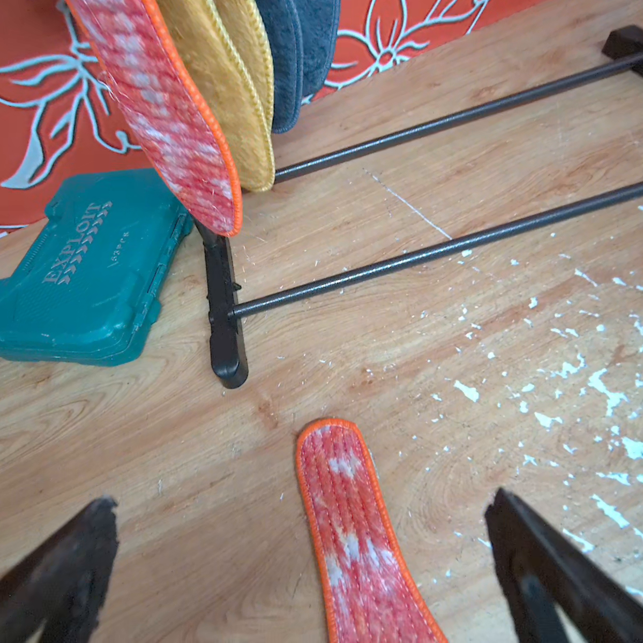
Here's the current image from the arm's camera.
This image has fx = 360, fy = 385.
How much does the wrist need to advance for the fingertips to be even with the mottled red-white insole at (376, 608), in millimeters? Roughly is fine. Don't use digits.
fifty-nine millimetres

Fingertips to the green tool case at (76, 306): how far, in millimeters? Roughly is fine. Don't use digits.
three hundred thirty-one millimetres

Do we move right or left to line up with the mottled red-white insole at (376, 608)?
right

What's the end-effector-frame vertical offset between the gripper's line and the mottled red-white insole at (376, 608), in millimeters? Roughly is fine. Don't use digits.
down one hundred sixty-seven millimetres

